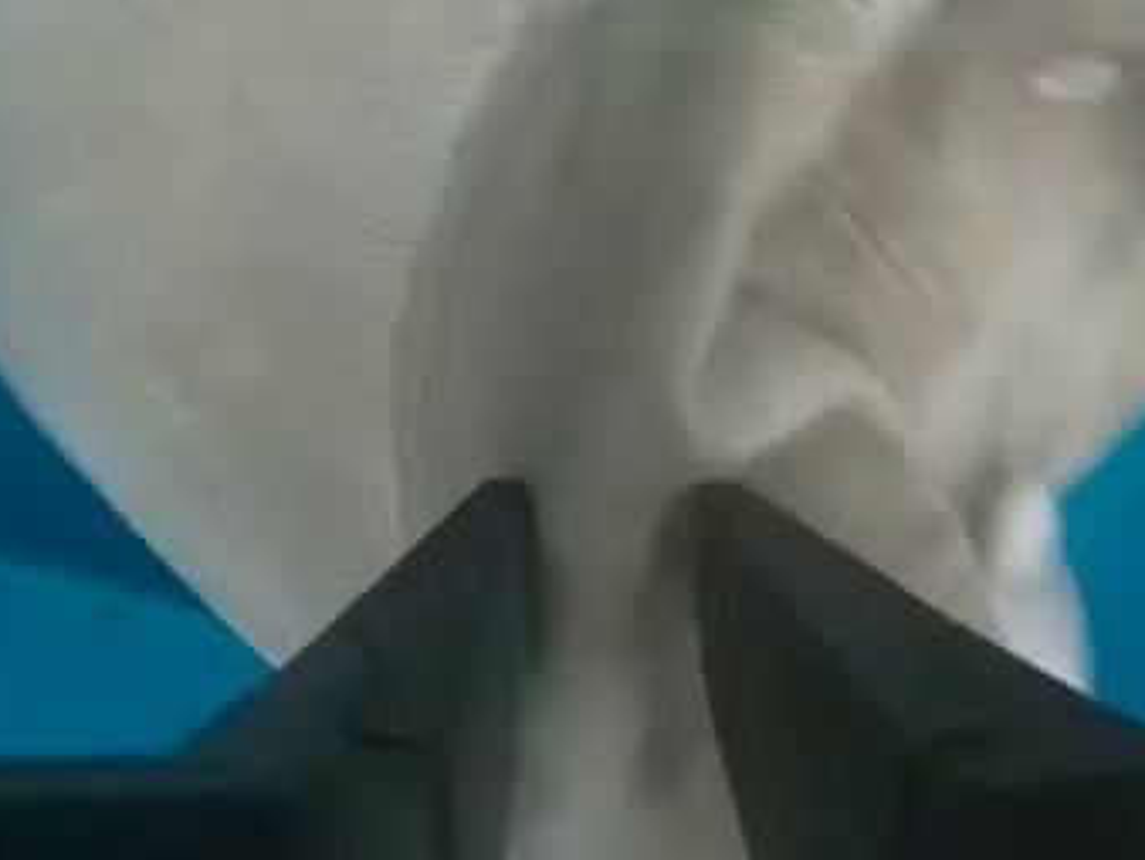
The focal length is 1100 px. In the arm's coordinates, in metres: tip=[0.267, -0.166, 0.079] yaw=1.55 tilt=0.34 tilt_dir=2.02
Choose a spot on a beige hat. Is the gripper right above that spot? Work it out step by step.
Beige hat: pixel (611, 489)
Going straight down, the gripper lands at: (628, 527)
Offset right in the picture: about -0.003 m
Offset up in the picture: about 0.006 m
Picture right, in the arm's axes = (cos(yaw), sin(yaw)) = (cos(1.55), sin(1.55)) = (0.021, 1.000)
Picture up, in the arm's axes = (-sin(yaw), cos(yaw)) = (-1.000, 0.021)
Move = offset right * picture right + offset up * picture up = -0.003 * (0.021, 1.000) + 0.006 * (-1.000, 0.021) = (-0.006, -0.003) m
New position = tip + move = (0.267, -0.166) + (-0.006, -0.003) = (0.261, -0.169) m
Distance to move = sqrt((-0.006)^2 + (-0.003)^2) = 0.007 m
Lined up (within 0.02 m)? 0.007 < 0.02, so yes
